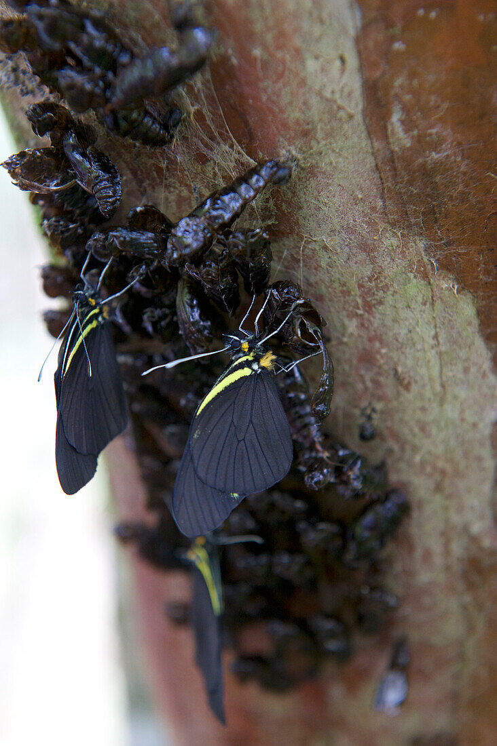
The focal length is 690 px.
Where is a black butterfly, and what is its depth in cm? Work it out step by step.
Position in the image: (233, 437)
Edges: (197, 536), (291, 310)
Span in the image = √((291 - 197)² + (536 - 310)²) = 245 px
Real span ≈ 3.7 cm
Depth = focal length · real span / span in the image = 690 · 3.7 / 245 = 10.4 cm
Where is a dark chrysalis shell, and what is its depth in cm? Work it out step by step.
Position in the image: (220, 213)
Edges: (166, 259), (281, 163)
Span in the image = √((281 - 166)² + (259 - 163)²) = 150 px
Real span ≈ 2.0 cm
Depth = focal length · real span / span in the image = 690 · 2.0 / 150 = 9.2 cm
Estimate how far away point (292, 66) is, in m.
0.083
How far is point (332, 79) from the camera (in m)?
0.083
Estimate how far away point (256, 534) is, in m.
0.128
